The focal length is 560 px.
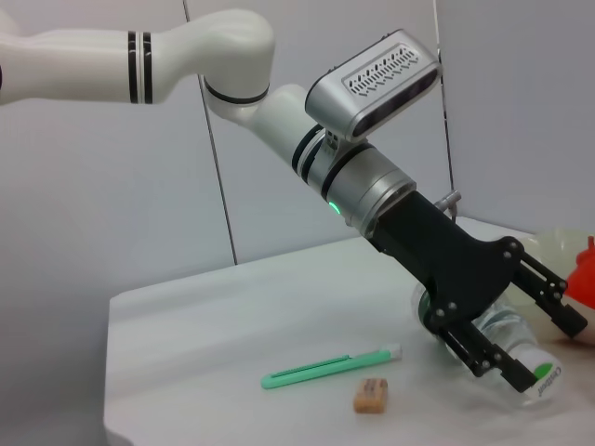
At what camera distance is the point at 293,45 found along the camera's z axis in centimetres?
86.9

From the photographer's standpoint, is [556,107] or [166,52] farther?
[556,107]

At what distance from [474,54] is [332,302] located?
459 millimetres

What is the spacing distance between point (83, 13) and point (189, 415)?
57.7 cm

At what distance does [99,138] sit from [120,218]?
12.0 centimetres

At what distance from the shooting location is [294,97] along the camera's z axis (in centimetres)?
46.2

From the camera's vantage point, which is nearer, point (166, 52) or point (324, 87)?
point (324, 87)

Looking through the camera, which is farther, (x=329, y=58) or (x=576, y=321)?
(x=329, y=58)

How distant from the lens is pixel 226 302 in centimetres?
73.1

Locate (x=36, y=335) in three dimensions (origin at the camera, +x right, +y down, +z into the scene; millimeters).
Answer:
(-391, 164, 833)

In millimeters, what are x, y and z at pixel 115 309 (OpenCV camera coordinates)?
(-255, 117, 770)

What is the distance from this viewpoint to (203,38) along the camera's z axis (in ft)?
1.47

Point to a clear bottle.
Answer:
[508, 348]

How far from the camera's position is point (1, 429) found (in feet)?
2.75

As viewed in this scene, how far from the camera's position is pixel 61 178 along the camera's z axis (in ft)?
2.64

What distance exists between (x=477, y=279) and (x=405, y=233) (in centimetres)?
5.8

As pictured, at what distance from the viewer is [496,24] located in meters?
0.80

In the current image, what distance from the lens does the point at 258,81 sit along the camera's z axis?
47.1cm
